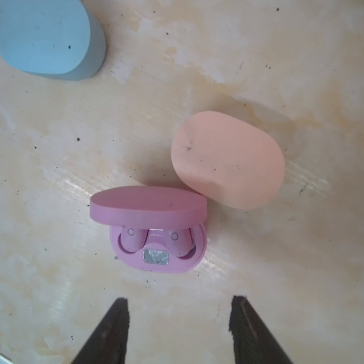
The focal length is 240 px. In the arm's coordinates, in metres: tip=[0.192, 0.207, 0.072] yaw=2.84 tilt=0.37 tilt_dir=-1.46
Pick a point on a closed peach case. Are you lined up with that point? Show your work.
Closed peach case: at (227, 160)
Spot straight below the gripper: (190, 259)
Error right in the picture ≈ 0.019 m
Error up in the picture ≈ 0.055 m
Picture right, in the arm's axes = (cos(yaw), sin(yaw)) = (cos(2.84), sin(2.84)) = (-0.955, 0.297)
Picture up, in the arm's axes = (-sin(yaw), cos(yaw)) = (-0.297, -0.955)
Move = error right * picture right + error up * picture up = 0.019 * (-0.955, 0.297) + 0.055 * (-0.297, -0.955) = (-0.034, -0.047) m
New position = tip + move = (0.192, 0.207) + (-0.034, -0.047) = (0.158, 0.160) m
Distance to move = sqrt((-0.034)^2 + (-0.047)^2) = 0.058 m
Lined up (within 0.02 m)? 0.058 >= 0.02, so no
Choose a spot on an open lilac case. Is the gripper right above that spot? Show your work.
Open lilac case: at (167, 268)
Spot straight below the gripper: (190, 259)
Error right in the picture ≈ -0.014 m
Error up in the picture ≈ -0.006 m
Picture right, in the arm's axes = (cos(yaw), sin(yaw)) = (cos(2.84), sin(2.84)) = (-0.955, 0.297)
Picture up, in the arm's axes = (-sin(yaw), cos(yaw)) = (-0.297, -0.955)
Move = error right * picture right + error up * picture up = -0.014 * (-0.955, 0.297) + (-0.006) * (-0.297, -0.955) = (0.015, 0.002) m
New position = tip + move = (0.192, 0.207) + (0.015, 0.002) = (0.207, 0.209) m
Distance to move = sqrt(0.015^2 + 0.002^2) = 0.015 m
Lined up (within 0.02 m)? 0.015 < 0.02, so yes
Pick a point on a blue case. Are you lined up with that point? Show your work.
Blue case: at (47, 33)
Spot straight below the gripper: (190, 259)
Error right in the picture ≈ -0.077 m
Error up in the picture ≈ 0.117 m
Picture right, in the arm's axes = (cos(yaw), sin(yaw)) = (cos(2.84), sin(2.84)) = (-0.955, 0.297)
Picture up, in the arm's axes = (-sin(yaw), cos(yaw)) = (-0.297, -0.955)
Move = error right * picture right + error up * picture up = -0.077 * (-0.955, 0.297) + 0.117 * (-0.297, -0.955) = (0.039, -0.135) m
New position = tip + move = (0.192, 0.207) + (0.039, -0.135) = (0.231, 0.072) m
Distance to move = sqrt(0.039^2 + (-0.135)^2) = 0.141 m
Lined up (within 0.02 m)? 0.141 >= 0.02, so no
